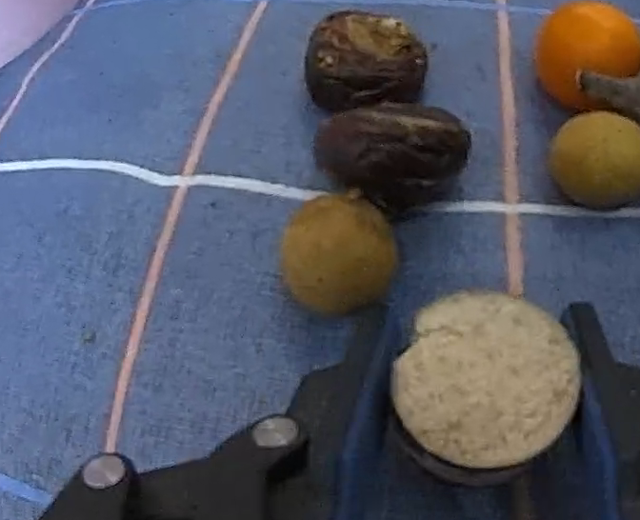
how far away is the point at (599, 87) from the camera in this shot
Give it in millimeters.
136 millimetres.
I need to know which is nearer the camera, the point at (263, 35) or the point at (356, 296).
The point at (356, 296).
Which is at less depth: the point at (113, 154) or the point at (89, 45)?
The point at (113, 154).
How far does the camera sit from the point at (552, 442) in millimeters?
86 millimetres.
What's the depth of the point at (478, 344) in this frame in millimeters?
97 millimetres.
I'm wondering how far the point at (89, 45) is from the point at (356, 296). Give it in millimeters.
159 millimetres.
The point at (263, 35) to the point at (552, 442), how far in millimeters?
163 millimetres.
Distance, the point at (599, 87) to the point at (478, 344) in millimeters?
86 millimetres.
